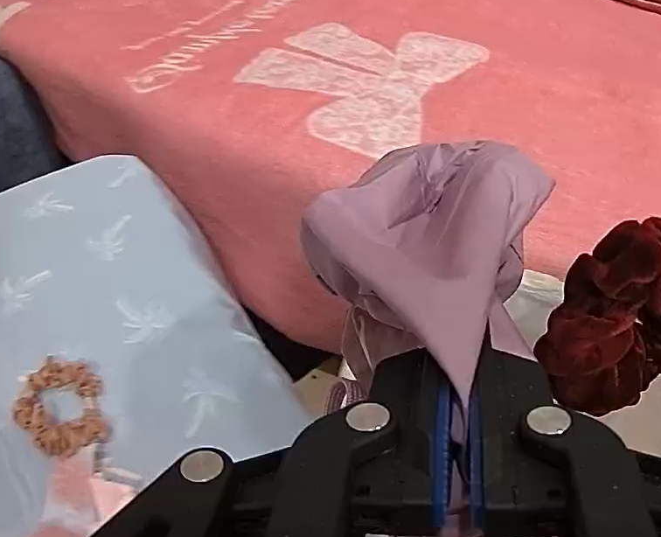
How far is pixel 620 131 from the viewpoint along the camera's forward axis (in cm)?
50.4

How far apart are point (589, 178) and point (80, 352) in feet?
1.526

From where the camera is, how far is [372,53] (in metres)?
0.584

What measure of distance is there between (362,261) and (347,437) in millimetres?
43

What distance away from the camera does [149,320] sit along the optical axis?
0.398m

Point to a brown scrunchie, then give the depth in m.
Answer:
[61, 404], 0.345 m

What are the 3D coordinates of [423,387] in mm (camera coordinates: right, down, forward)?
(15, 21, 91)

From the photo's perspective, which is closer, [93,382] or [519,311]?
[93,382]

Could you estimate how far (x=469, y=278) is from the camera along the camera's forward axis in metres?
0.104

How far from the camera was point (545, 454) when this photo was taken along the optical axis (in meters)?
0.073

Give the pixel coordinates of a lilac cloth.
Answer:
(428,240)

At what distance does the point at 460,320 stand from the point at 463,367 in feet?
0.034

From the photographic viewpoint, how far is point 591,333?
12.6 centimetres

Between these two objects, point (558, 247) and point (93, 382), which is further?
point (558, 247)

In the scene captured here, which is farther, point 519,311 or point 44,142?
point 44,142

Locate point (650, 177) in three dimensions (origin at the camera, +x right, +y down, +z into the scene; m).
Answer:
(0.314, -0.084, 0.459)

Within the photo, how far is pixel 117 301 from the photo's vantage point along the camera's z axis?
40.7 centimetres

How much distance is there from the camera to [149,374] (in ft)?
1.207

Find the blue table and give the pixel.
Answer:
(15, 303)

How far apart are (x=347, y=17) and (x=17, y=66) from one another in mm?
490
